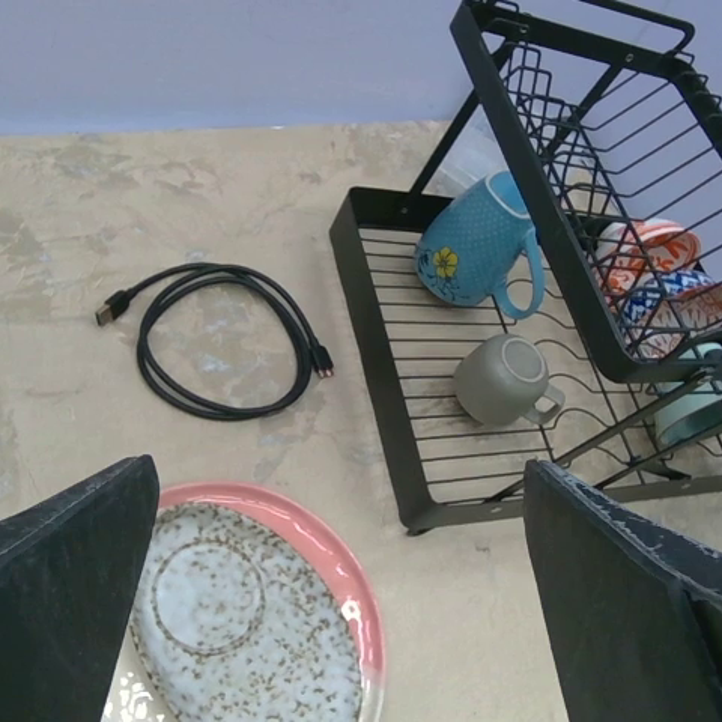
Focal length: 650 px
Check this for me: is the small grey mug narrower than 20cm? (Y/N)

Y

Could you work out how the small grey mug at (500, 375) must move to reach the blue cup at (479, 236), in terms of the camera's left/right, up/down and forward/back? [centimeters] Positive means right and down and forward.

[-1.1, -11.2, +3.0]

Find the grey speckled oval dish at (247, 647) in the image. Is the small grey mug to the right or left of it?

right

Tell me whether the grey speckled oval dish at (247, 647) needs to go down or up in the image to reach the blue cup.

up

